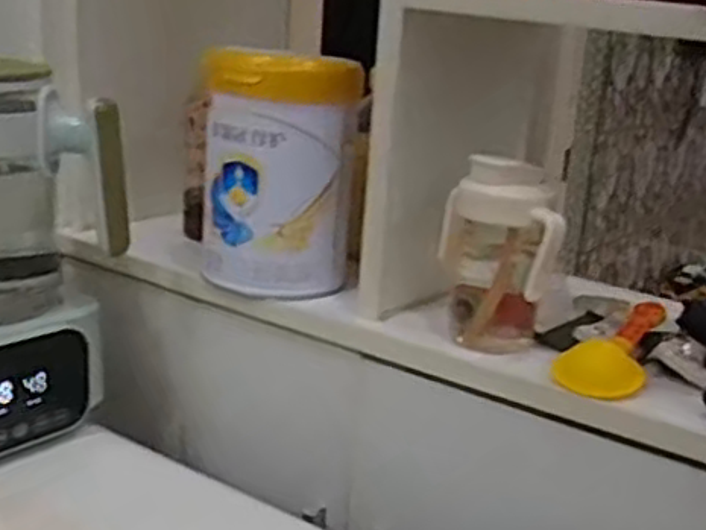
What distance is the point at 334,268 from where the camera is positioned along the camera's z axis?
2.622 feet

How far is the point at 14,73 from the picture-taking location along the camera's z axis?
0.722 meters

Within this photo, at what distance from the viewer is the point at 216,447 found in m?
0.869

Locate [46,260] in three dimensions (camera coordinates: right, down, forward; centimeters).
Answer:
(-25.7, -0.2, 79.1)

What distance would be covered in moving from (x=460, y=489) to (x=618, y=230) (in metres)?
2.279

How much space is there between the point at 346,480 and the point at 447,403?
0.432 feet

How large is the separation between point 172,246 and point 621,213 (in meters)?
2.168

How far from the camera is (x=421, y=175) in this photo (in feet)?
2.560

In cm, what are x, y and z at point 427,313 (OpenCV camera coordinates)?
(6.3, 4.2, 76.2)

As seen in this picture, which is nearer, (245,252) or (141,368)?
(245,252)

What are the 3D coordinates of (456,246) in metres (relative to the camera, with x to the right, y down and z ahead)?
(0.082, -0.014, 0.714)

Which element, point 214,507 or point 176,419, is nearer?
point 214,507

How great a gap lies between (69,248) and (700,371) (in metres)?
0.602

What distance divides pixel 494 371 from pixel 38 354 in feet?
1.182

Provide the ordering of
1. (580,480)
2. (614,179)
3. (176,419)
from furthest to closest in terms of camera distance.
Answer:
(614,179) > (176,419) > (580,480)

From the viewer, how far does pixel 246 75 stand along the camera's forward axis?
752 millimetres

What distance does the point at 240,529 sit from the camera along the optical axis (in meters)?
0.660

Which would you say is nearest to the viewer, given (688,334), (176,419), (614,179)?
(688,334)

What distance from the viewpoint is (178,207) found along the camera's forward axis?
0.999m

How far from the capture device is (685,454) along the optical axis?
0.587m

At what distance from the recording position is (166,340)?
879mm

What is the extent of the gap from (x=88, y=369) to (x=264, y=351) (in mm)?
147

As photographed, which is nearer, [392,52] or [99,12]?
[392,52]
